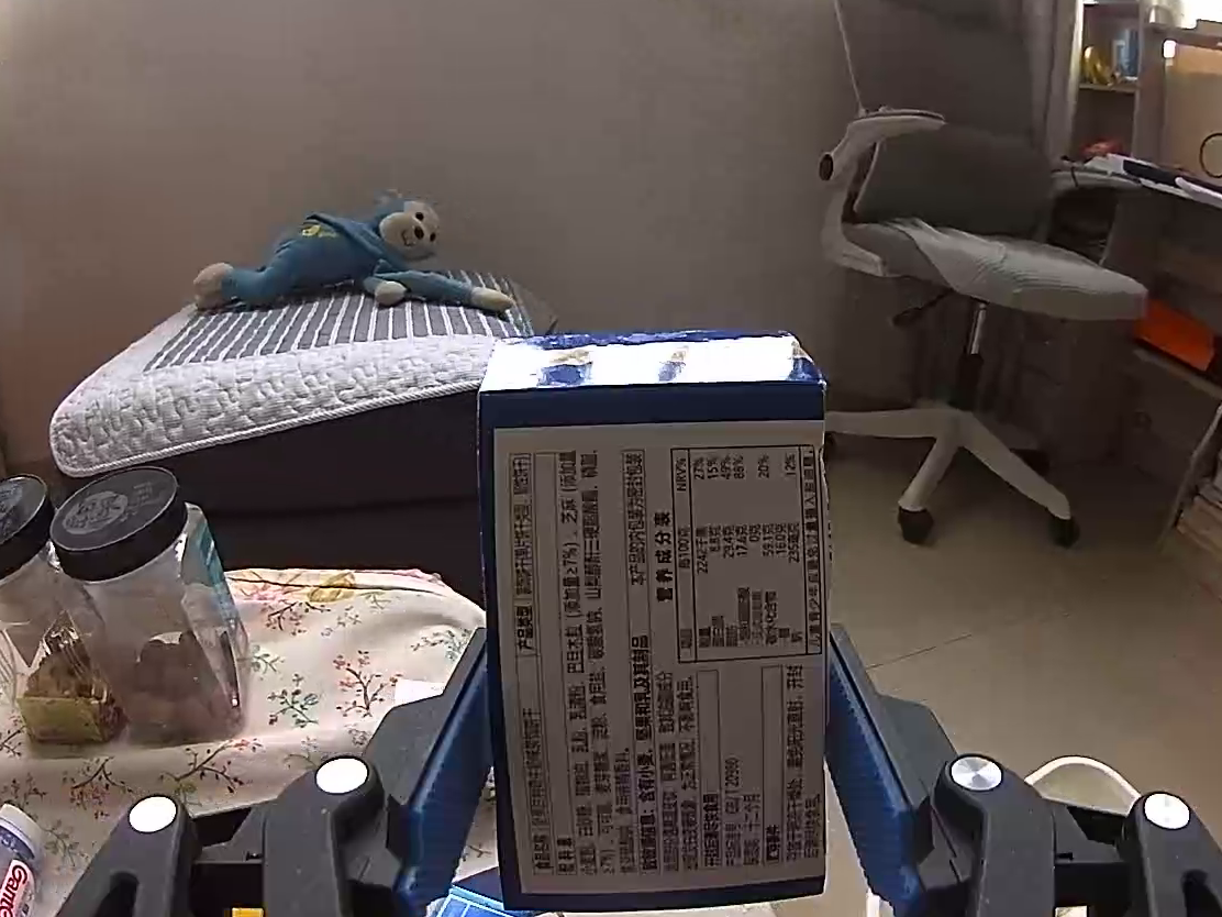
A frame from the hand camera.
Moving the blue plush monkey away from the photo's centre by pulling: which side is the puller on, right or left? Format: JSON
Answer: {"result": "left"}
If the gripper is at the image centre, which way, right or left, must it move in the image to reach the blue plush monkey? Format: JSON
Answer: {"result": "left"}
